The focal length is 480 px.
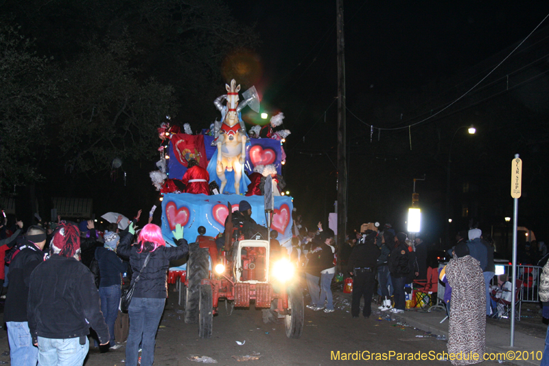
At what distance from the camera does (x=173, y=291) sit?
50.1 feet

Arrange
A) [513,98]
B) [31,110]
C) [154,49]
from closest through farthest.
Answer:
[31,110] < [154,49] < [513,98]

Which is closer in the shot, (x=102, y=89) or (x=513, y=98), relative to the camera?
(x=102, y=89)

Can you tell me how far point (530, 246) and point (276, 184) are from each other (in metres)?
10.6

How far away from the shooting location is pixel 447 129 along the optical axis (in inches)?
1313

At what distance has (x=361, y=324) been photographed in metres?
10.1

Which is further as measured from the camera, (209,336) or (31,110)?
(31,110)

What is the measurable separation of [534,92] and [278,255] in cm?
2139

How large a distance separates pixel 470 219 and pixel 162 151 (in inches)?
1096

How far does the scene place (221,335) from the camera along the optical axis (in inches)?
336

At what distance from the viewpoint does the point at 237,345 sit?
780 centimetres

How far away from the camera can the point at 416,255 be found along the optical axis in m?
12.9

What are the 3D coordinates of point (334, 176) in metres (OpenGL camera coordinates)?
(5.77, 0.59, -46.25)

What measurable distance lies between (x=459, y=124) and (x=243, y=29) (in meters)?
17.7

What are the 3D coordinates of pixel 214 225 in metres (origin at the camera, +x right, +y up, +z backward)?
(-1.42, -1.00, -11.37)

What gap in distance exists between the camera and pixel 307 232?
1758 centimetres

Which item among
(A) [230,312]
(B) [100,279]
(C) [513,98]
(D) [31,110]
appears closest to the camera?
(B) [100,279]

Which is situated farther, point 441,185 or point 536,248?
point 441,185

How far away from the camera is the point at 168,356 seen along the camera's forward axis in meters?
6.98

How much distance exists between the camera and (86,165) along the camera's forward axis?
1777 cm

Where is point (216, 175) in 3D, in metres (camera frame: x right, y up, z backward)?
(-1.62, 0.21, -13.48)

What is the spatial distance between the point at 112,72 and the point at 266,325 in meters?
10.2

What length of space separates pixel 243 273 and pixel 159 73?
530 inches
